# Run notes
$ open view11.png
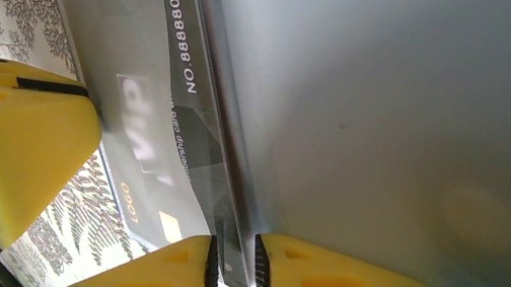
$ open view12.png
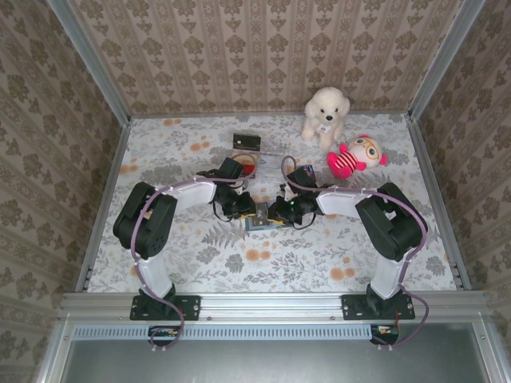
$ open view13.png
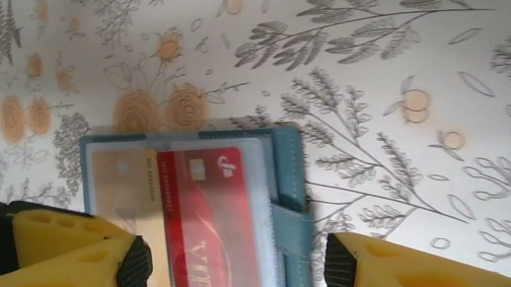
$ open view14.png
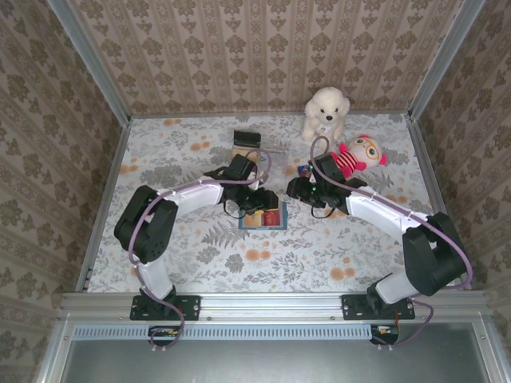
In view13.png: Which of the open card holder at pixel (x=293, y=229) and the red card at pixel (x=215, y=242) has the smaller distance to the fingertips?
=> open card holder
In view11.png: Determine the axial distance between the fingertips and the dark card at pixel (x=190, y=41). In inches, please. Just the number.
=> 0.3
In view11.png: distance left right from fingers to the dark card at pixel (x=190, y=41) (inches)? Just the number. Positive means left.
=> 0.4
